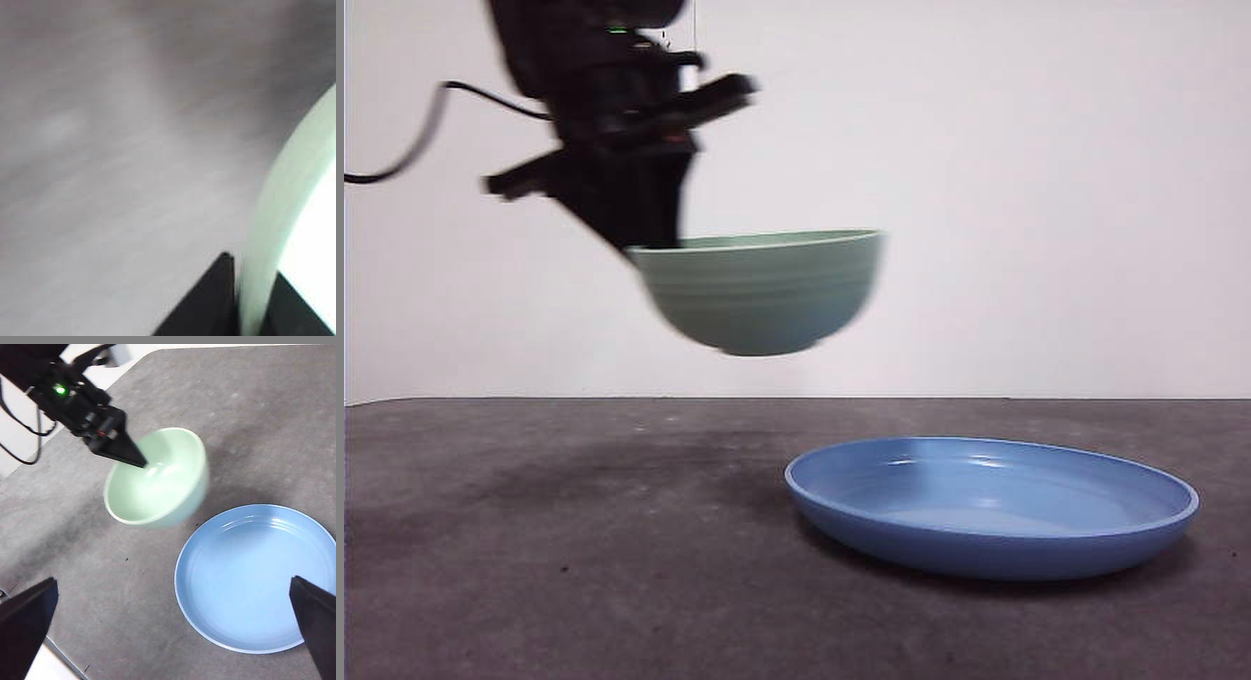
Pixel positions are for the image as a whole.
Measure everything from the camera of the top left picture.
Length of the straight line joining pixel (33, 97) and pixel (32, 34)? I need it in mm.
about 25 mm

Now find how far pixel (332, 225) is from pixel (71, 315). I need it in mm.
about 149 mm

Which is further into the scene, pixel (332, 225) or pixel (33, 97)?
pixel (33, 97)

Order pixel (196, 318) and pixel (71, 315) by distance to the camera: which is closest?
pixel (196, 318)

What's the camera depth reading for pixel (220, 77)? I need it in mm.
about 245 mm

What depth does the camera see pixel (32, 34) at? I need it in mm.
about 236 mm

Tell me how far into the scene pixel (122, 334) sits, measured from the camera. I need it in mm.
about 253 mm

